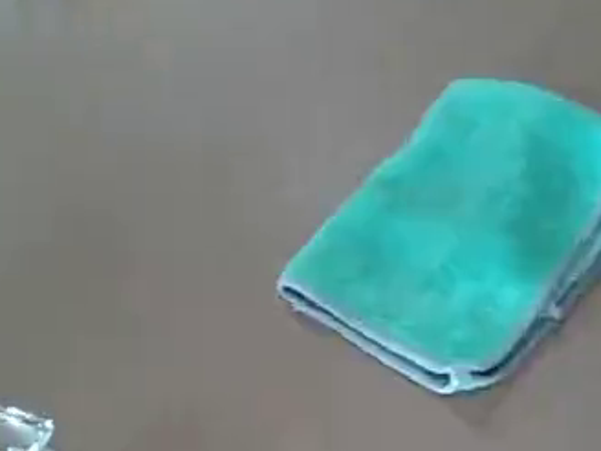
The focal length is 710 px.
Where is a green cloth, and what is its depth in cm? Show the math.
Position in the image: (451, 261)
Edges: (371, 350), (586, 111)
Span in the image = sqrt((586 - 371)**2 + (350 - 111)**2) = 321 px
True span ~ 14.2 cm
Depth = focal length * true span / span in the image = 710 * 14.2 / 321 = 31.4 cm
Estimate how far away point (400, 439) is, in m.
0.275
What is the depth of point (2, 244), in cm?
40.9
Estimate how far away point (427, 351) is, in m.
0.285
